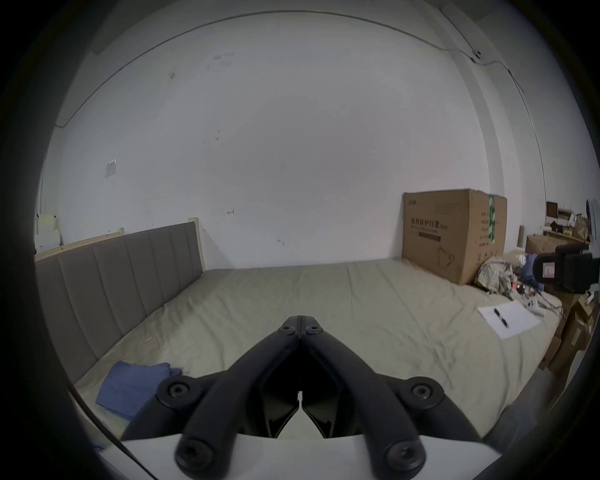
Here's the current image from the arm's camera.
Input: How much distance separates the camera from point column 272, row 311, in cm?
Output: Depth: 63.7 centimetres.
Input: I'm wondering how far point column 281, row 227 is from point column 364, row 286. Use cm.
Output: Best guess: 64.5 centimetres.
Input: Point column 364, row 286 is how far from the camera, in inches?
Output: It's about 31.6 inches away.
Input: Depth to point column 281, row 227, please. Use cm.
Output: The camera is 116.8 centimetres from point column 281, row 227.
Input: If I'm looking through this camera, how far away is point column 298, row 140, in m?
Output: The camera is 1.063 metres from point column 298, row 140.
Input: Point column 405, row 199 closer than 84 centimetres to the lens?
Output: Nope.
